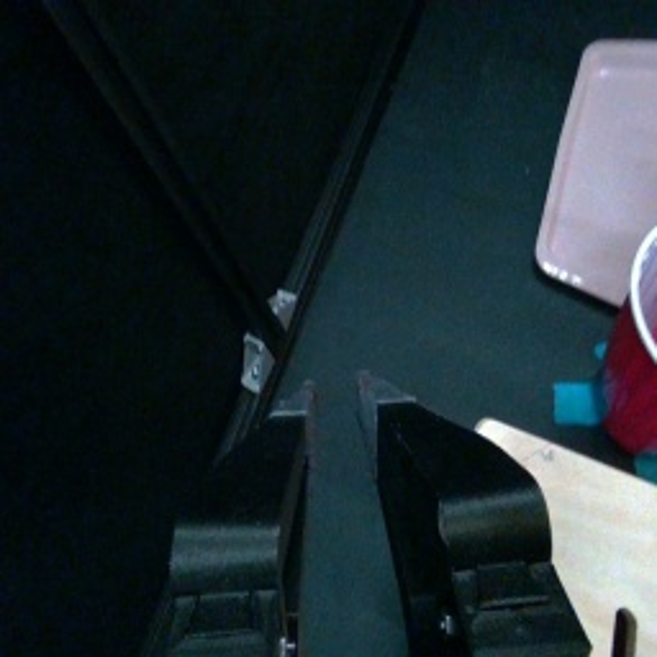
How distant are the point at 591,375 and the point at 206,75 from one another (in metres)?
0.369

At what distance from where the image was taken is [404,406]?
11.2 cm

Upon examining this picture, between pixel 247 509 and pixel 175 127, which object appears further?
pixel 175 127

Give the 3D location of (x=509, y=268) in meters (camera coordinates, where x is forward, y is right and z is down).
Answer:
(0.380, 0.172, -0.044)

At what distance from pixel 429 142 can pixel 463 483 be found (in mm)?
427

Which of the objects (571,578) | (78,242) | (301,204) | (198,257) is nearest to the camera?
(571,578)

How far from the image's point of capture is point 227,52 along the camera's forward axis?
336mm

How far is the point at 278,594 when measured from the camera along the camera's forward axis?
70mm

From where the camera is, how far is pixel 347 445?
0.378 metres

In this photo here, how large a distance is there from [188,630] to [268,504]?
2.0cm

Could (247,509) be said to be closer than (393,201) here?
Yes

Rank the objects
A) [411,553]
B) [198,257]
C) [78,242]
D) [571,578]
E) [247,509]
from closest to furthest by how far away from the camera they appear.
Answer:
[247,509]
[411,553]
[571,578]
[78,242]
[198,257]

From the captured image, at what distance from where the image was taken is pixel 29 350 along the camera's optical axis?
0.255 m

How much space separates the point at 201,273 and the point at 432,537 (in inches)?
12.50

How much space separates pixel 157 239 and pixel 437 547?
0.974 ft

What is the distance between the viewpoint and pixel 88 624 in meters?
0.338

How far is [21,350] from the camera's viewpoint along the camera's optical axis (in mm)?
251

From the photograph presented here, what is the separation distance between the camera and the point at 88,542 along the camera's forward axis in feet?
1.053

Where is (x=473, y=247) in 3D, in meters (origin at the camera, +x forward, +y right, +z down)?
(0.397, 0.144, -0.061)

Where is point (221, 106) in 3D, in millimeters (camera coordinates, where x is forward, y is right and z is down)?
(343, -92, -144)

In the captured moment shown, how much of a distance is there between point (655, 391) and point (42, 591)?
17.19 inches

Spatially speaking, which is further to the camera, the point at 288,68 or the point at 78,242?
the point at 288,68

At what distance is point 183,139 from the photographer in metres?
0.317
